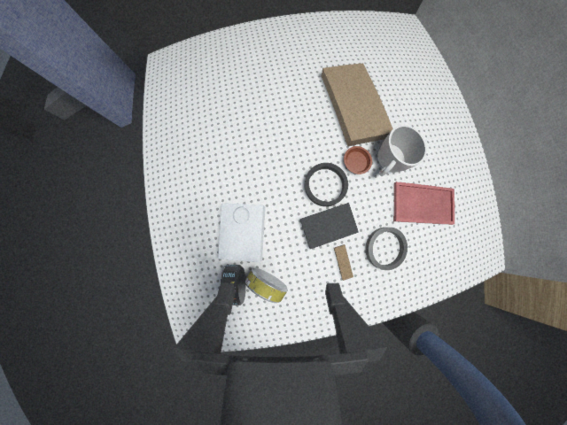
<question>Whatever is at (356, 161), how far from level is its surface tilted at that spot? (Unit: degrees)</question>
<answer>0°.</answer>
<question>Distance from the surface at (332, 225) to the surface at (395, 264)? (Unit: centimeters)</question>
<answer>16.8 cm.</answer>
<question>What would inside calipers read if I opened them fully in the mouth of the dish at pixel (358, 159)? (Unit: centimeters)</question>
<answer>5.7 cm.</answer>
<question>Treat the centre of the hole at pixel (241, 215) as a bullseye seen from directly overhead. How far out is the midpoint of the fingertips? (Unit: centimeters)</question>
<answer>12.3 cm.</answer>
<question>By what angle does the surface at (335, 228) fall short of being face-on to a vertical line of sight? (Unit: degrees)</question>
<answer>0°.</answer>
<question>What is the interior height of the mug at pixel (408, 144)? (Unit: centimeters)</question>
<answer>9.0 cm.</answer>
